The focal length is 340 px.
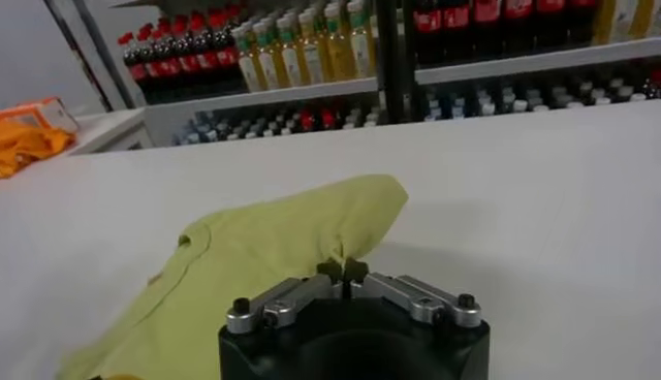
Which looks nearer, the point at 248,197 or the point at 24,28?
the point at 248,197

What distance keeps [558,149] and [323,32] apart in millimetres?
796

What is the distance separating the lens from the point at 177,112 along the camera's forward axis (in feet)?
3.923

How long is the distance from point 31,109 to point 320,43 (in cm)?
76.8

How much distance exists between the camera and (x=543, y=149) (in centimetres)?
41.0

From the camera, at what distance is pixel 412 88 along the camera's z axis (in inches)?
37.76

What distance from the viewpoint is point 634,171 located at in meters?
0.348

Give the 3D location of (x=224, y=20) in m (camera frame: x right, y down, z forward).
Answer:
(-0.341, -0.554, 1.067)

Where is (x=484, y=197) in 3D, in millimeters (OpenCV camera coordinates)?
(162, 2, 362)

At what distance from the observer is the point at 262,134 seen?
4.169ft

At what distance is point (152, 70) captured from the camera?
1.161m

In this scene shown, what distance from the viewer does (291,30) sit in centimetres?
100.8

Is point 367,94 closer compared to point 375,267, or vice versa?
point 375,267

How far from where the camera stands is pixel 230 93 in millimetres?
1145

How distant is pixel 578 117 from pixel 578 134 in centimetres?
4.8

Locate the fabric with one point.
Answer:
(278, 248)

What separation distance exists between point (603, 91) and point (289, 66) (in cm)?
92.1
